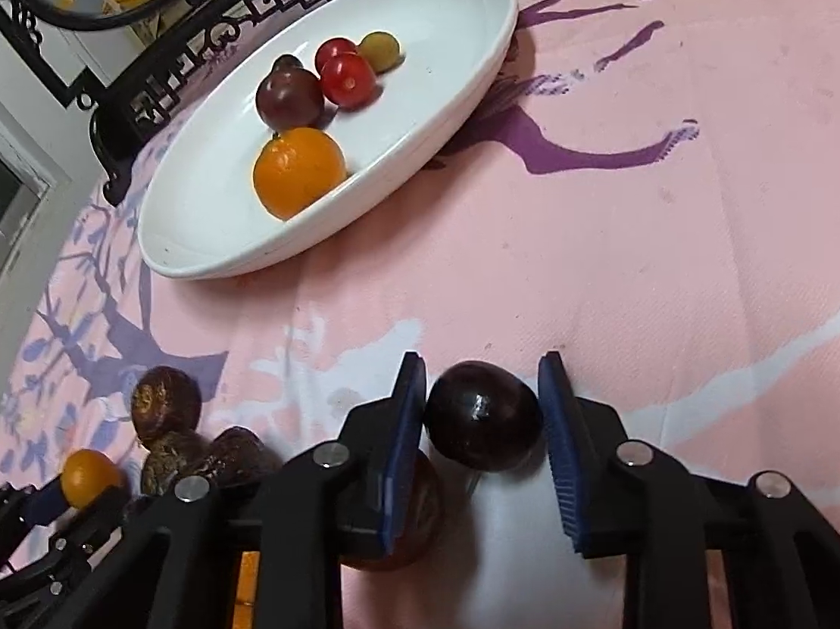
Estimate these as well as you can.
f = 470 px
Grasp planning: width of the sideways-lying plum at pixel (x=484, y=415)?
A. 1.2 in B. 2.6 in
A. 1.2 in
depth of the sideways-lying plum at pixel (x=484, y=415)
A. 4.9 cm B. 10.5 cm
B. 10.5 cm
